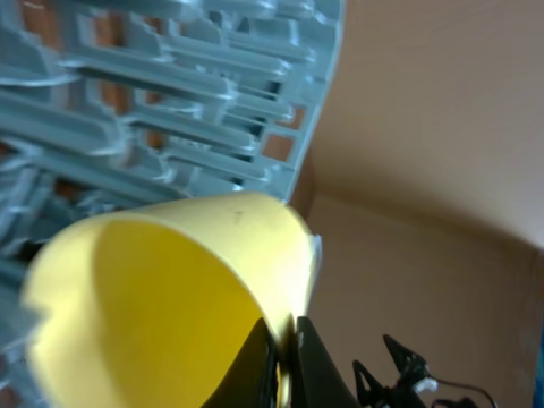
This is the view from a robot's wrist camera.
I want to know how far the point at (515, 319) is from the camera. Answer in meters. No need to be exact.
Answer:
1.06 meters.
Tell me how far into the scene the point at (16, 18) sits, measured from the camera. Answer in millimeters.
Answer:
147 millimeters.
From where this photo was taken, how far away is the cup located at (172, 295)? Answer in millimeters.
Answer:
148 millimeters.
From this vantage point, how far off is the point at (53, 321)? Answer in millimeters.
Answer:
117 millimeters.
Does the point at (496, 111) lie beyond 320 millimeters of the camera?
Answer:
Yep.
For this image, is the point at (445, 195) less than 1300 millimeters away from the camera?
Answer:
Yep.
